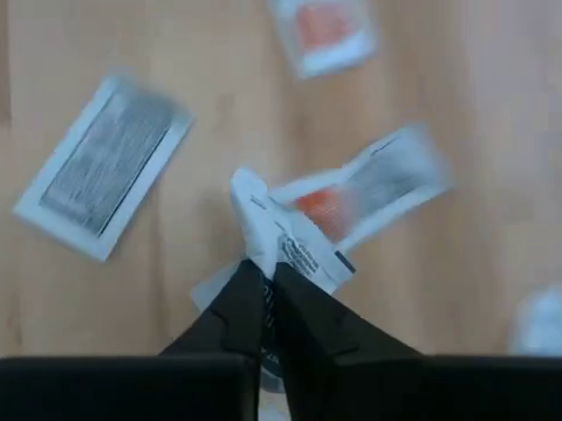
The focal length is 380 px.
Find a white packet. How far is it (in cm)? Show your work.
Position in the image: (84, 193)
Endpoints: (57, 237), (151, 91)
Span in pixels = √((151 - 57)² + (237 - 91)²) = 174 px
Actual span ≈ 5.7 cm
Depth = focal length × actual span / span in pixels = 380 × 5.7 / 174 = 12.4 cm
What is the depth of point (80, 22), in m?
0.128
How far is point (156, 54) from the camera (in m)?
0.132
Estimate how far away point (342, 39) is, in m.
0.145
